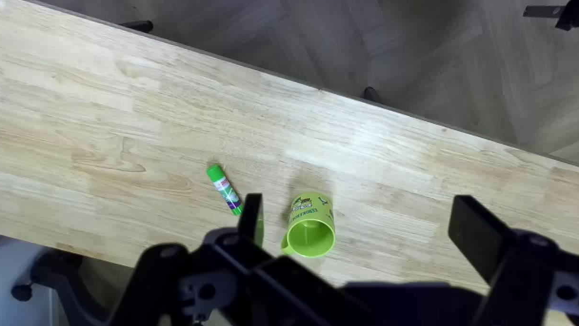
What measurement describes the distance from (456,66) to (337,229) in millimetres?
843

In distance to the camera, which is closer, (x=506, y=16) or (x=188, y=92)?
(x=188, y=92)

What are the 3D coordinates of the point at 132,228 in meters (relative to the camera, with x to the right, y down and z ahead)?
(-0.336, 0.141, 0.751)

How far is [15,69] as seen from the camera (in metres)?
0.616

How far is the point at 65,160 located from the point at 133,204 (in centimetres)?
15.0

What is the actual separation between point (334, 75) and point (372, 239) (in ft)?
2.351

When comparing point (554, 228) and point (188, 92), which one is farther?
point (554, 228)

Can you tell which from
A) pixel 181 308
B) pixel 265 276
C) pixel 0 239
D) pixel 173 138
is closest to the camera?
pixel 265 276

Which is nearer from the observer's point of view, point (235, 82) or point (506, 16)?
point (235, 82)

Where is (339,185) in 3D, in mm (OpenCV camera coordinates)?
(97, 44, 672)

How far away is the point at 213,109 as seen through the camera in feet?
2.040

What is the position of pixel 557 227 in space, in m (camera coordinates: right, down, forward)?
(0.523, 0.126, 0.676)

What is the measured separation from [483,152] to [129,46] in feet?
2.093

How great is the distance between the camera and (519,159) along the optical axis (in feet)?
2.040

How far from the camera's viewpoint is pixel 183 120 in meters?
0.635

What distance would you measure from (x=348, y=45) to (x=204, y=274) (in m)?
1.213

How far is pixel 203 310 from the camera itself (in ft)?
0.379

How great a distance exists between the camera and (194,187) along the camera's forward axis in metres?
0.696

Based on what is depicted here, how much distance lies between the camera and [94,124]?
2.134 ft

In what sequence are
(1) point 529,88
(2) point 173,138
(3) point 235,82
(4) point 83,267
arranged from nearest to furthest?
(3) point 235,82 < (2) point 173,138 < (1) point 529,88 < (4) point 83,267

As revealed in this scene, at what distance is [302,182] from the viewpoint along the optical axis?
2.212 ft

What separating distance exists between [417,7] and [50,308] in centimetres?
220.7

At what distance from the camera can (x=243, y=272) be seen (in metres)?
0.100
